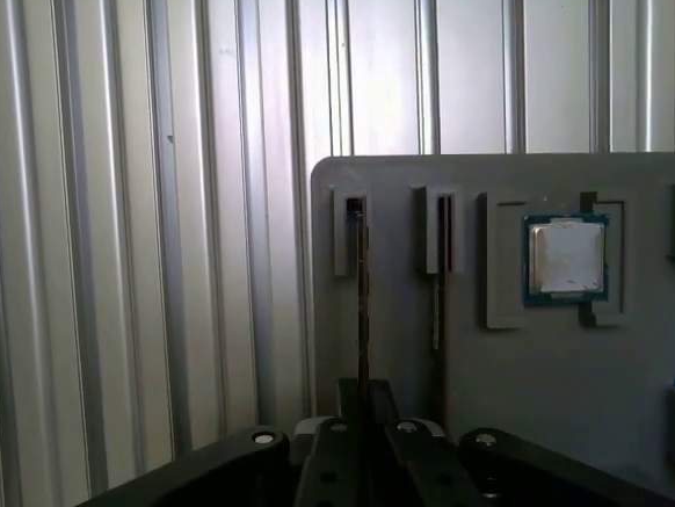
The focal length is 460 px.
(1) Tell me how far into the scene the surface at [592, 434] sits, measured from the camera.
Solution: About 21.2 cm.
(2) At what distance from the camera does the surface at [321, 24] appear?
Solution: About 20.3 cm.
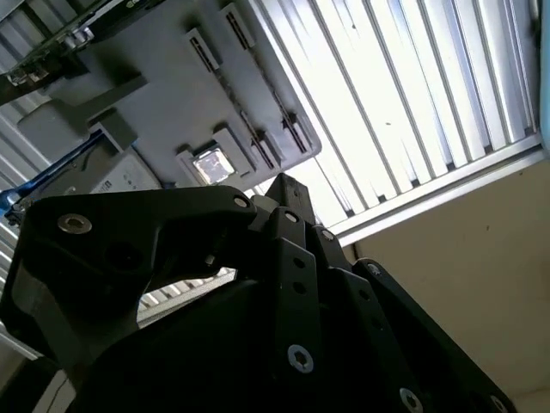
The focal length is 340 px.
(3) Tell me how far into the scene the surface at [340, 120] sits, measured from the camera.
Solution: About 34.2 cm.
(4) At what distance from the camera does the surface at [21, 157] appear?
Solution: About 36.9 cm.
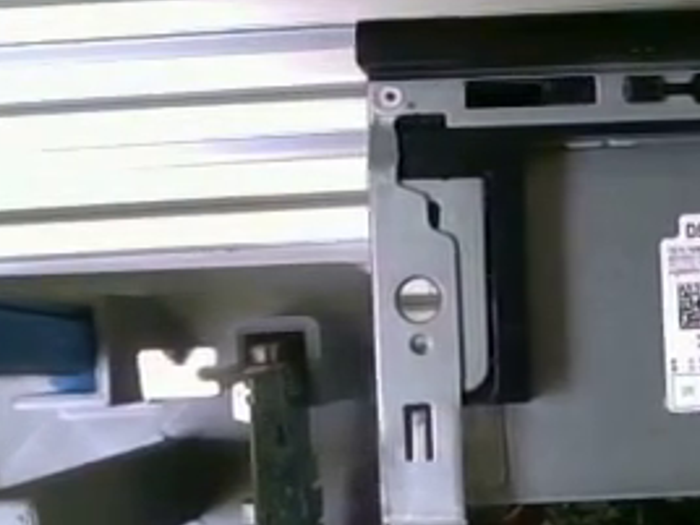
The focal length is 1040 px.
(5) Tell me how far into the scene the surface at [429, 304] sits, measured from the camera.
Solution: About 20.9 cm.
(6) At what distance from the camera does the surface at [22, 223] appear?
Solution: About 41.0 cm.
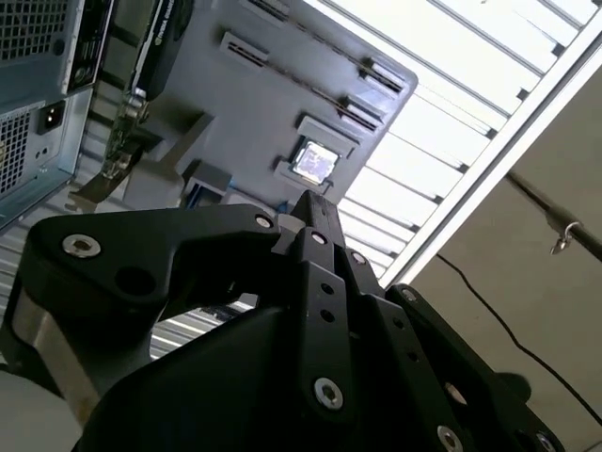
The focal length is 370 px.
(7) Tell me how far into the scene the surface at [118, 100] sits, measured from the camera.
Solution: About 33.4 cm.
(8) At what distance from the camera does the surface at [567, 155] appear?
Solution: About 116.8 cm.
